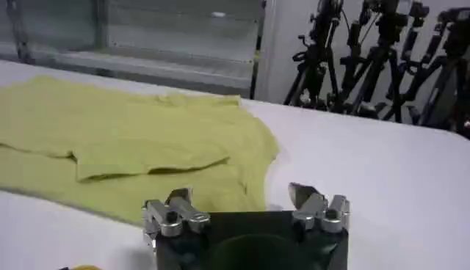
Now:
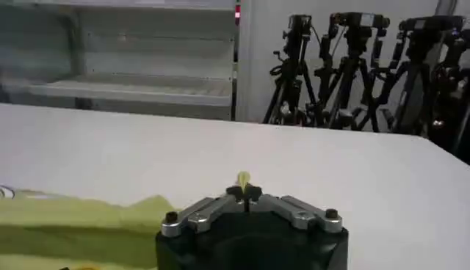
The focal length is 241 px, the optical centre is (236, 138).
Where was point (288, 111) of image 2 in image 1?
[308, 100]
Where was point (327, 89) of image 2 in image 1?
[352, 79]
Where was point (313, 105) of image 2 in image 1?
[335, 95]
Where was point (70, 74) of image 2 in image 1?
[93, 45]
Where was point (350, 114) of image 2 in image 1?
[373, 108]
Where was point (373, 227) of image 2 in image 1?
[393, 216]
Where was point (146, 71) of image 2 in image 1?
[167, 48]
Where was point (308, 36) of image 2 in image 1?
[337, 20]
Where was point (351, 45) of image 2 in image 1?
[382, 34]
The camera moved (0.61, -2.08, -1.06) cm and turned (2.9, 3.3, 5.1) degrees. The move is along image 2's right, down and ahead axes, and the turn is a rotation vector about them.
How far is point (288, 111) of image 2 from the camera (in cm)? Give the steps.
In image 1: (308, 100)
Lens distortion: small
Corrected for the turn = (308, 100) rotated by (-2.9, -3.3, -5.1) degrees = (290, 107)
Shift in y = 107 - 111 = -4 px, too small to triangulate
Depth by eye ≈ 108.3 cm
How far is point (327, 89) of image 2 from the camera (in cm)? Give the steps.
In image 1: (352, 79)
Lens distortion: small
Corrected for the turn = (352, 79) rotated by (-2.9, -3.3, -5.1) degrees = (329, 84)
Shift in y = 84 - 89 = -5 px, too small to triangulate
Depth by eye ≈ 110.5 cm
